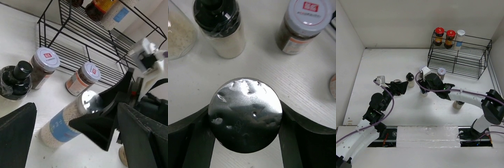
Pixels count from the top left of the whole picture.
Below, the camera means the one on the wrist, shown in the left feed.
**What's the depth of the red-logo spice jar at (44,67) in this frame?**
0.376 metres

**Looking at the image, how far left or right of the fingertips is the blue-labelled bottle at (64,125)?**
left by 0.027 metres

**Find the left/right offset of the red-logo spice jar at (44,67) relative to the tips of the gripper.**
left by 0.077 metres

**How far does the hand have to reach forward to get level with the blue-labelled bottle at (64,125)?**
0.060 metres

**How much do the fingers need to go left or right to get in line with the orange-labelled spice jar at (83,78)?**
right by 0.006 metres

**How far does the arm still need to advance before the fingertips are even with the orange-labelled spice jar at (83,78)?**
0.233 metres

